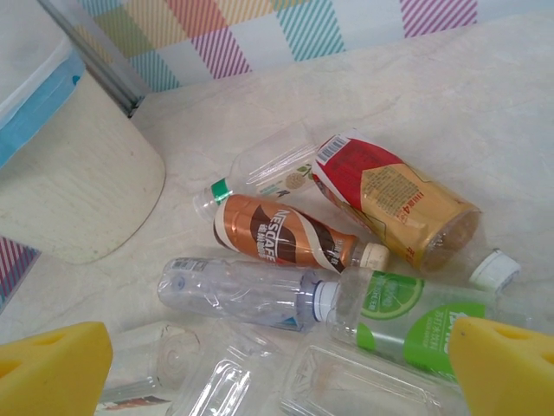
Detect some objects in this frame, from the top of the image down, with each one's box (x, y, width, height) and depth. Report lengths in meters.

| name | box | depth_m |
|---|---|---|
| white plastic bucket | [0, 73, 164, 190] | 0.403 |
| clear plastic bottle | [193, 121, 125, 100] | 0.355 |
| clear plastic container | [313, 129, 208, 164] | 0.236 |
| brown Nescafe bottle | [214, 195, 176, 77] | 0.302 |
| clear plastic bottle | [158, 257, 163, 74] | 0.285 |
| clear plastic bottle | [319, 268, 231, 112] | 0.219 |
| clear plastic container | [97, 322, 103, 90] | 0.271 |
| clear plastic container | [166, 323, 118, 93] | 0.304 |
| clear plastic container | [280, 334, 189, 82] | 0.272 |

